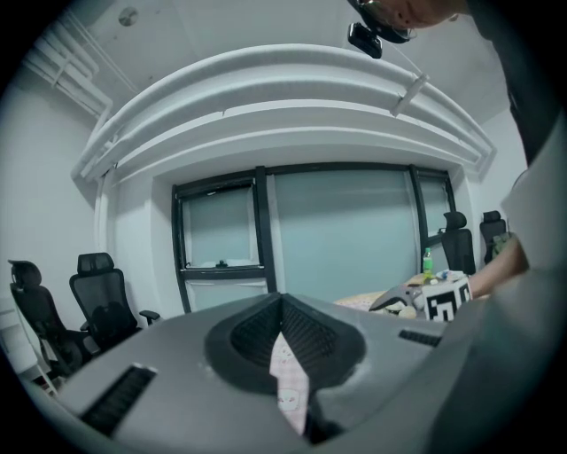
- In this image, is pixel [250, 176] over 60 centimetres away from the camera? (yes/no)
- Yes.
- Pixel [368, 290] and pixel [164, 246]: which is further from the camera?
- Of the pair pixel [368, 290] and pixel [164, 246], the one farther out is pixel [368, 290].
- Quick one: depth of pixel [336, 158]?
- By my estimate, pixel [336, 158] is 108 centimetres from the camera.
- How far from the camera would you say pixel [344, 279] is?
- Measured from the camera, pixel [344, 279] is 113 centimetres away.
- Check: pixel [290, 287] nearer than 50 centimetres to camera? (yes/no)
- No.
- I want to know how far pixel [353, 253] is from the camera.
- Along the camera's viewing axis, pixel [353, 253] is 114 centimetres out.
